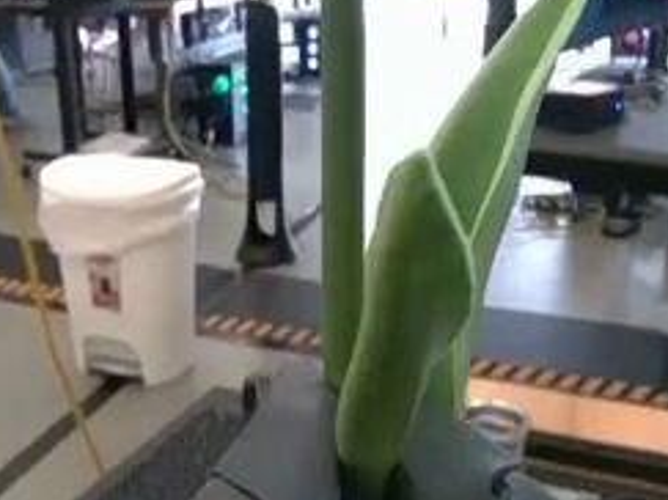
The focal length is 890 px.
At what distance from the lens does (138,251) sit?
2449 mm

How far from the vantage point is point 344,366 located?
9.8 centimetres

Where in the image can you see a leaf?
(454, 232)

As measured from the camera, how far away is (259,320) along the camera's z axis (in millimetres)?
3019

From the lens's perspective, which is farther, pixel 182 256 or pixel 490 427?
pixel 182 256

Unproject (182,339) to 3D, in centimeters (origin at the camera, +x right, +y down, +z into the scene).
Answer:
(-46.1, 27.0, 266.3)

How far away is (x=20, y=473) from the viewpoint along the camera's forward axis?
2.221m

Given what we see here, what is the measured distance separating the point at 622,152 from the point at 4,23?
4.058 m

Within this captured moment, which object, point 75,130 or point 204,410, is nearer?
point 204,410

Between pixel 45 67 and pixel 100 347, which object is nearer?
pixel 100 347

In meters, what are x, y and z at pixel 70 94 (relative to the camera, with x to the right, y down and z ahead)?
(-1.297, -0.759, 4.274)

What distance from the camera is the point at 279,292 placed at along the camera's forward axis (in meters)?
3.242

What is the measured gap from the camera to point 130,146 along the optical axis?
4.430m

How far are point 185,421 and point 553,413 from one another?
0.635 metres

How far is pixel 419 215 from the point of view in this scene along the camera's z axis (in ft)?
0.271

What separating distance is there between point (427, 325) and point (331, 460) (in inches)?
0.62

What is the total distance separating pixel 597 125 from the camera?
4.290ft

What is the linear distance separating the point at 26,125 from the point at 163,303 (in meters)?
2.514
